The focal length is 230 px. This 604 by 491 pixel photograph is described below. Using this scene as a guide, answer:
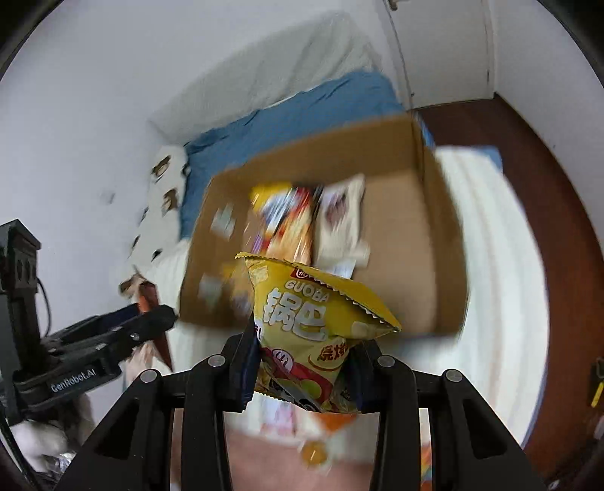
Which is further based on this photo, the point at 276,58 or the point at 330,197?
the point at 276,58

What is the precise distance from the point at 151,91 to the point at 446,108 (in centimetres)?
216.2

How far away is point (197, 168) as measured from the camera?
1300 millimetres

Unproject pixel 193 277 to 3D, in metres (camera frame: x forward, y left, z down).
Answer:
(0.313, 0.153, 0.032)

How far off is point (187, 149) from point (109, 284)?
1070 millimetres

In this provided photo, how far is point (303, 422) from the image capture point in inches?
10.42

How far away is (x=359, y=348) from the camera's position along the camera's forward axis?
87 millimetres

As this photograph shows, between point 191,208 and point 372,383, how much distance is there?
128.4 cm

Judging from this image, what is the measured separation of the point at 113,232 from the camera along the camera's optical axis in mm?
982

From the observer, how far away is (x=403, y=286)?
0.265 metres

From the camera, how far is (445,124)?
121.1 cm

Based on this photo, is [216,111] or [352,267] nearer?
[352,267]

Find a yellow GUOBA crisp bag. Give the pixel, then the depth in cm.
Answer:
(313, 321), 9.0 cm

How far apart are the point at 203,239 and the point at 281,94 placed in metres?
1.339

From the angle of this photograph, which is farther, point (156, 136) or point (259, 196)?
point (156, 136)

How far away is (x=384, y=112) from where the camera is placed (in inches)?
31.90

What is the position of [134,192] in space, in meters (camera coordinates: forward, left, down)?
(1.151, 1.022, -0.397)

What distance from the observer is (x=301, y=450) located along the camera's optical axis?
252 mm
